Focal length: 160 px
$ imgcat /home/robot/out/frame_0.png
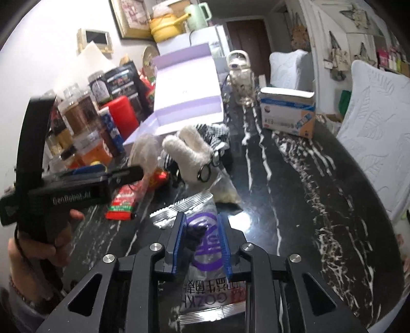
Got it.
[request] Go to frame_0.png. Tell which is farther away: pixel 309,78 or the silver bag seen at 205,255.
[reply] Pixel 309,78.
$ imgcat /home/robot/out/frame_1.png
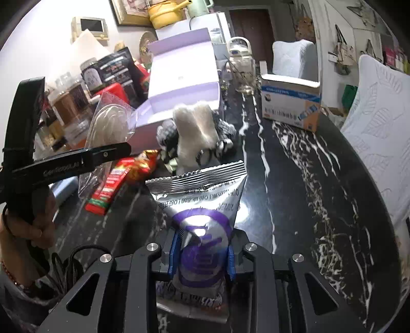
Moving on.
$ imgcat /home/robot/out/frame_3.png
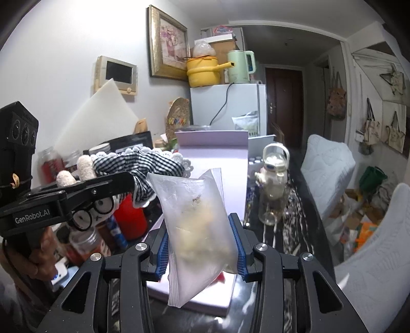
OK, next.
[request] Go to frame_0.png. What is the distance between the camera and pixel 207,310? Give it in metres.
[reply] 0.082 m.
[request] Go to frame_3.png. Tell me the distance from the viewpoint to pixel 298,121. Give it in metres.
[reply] 3.084 m.
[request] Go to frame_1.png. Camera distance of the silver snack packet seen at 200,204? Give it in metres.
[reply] 0.090 m.
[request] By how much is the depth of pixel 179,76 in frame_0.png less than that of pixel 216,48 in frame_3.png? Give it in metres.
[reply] 0.434 m.
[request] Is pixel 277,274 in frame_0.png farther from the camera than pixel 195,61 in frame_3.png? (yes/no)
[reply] No.
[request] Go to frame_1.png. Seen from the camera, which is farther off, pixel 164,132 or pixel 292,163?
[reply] Pixel 292,163.
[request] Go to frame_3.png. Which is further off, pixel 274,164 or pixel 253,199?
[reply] Pixel 253,199.
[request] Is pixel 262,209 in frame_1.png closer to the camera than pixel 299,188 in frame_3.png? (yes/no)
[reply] Yes.
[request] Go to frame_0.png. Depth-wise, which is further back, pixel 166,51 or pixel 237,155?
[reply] Pixel 166,51.
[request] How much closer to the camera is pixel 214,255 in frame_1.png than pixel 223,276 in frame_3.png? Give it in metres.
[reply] 0.205 m.
